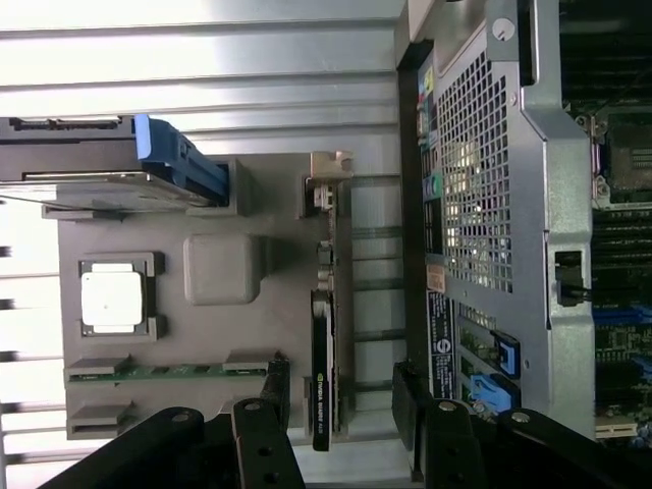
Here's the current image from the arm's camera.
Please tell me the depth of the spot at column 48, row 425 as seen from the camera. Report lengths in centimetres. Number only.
30.7
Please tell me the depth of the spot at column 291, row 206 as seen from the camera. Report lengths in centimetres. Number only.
30.1
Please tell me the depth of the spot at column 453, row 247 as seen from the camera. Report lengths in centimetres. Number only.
23.6
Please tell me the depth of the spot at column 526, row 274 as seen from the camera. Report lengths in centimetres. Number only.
15.6
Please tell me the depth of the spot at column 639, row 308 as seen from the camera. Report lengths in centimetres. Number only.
29.5
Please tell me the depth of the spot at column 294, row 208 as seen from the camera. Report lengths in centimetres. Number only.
30.1
